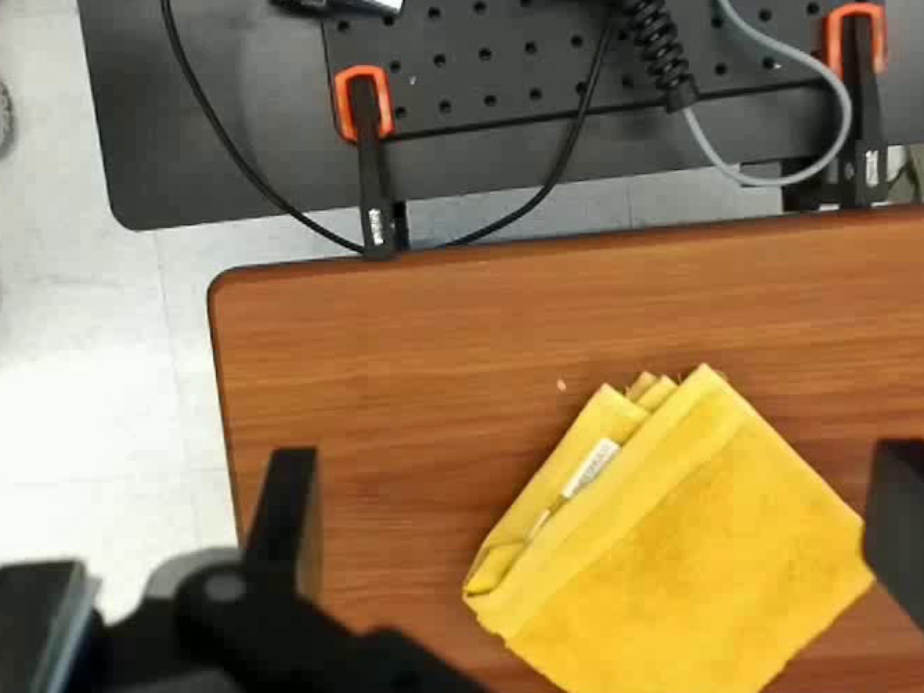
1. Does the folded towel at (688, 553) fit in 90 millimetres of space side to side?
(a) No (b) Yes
a
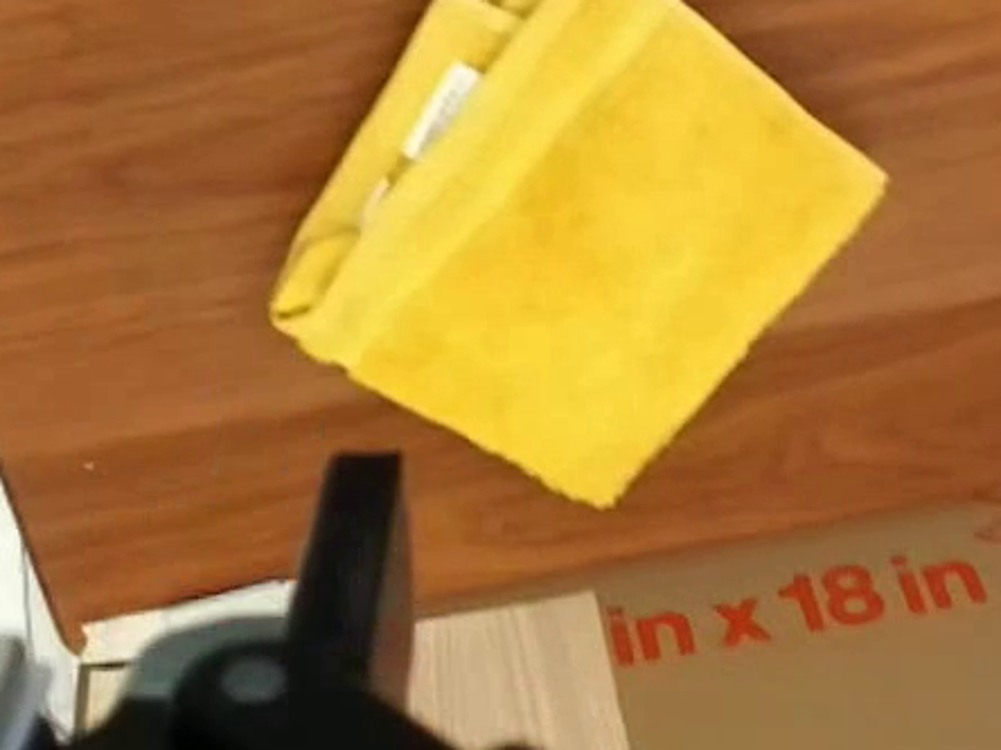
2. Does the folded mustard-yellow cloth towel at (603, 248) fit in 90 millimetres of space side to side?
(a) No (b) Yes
a
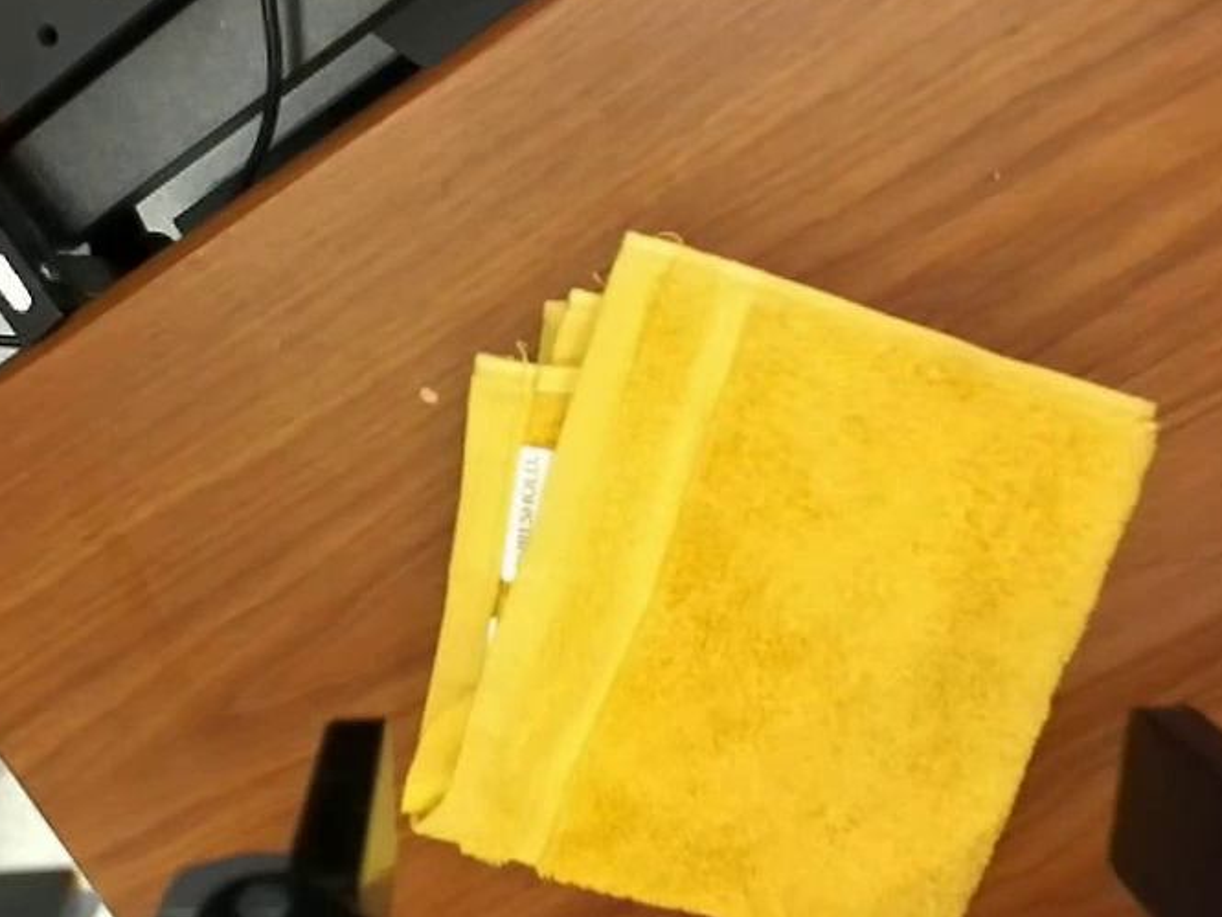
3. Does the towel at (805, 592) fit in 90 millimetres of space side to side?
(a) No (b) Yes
a
